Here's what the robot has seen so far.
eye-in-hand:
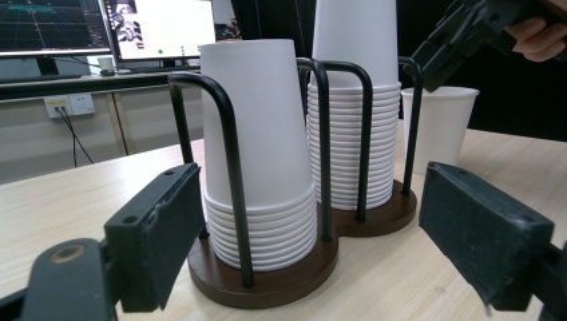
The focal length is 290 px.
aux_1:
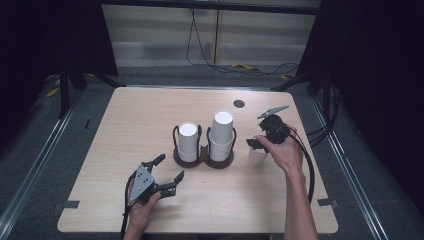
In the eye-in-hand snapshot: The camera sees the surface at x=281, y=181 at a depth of 166 mm.
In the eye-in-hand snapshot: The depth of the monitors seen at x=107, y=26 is 1571 mm.
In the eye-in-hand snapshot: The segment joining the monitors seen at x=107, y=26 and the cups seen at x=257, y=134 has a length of 1851 mm.
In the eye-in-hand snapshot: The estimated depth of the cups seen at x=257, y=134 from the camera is 155 mm.
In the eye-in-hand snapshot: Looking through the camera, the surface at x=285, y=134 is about 162 mm away.
